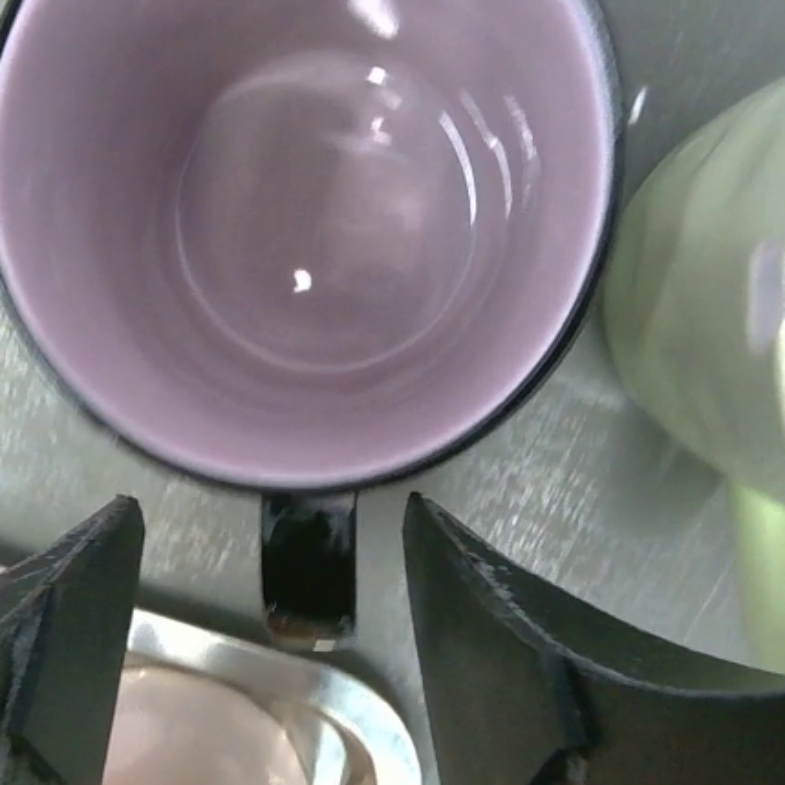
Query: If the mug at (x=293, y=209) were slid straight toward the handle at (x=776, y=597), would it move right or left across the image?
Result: right
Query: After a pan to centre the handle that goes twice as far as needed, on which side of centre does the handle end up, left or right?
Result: left
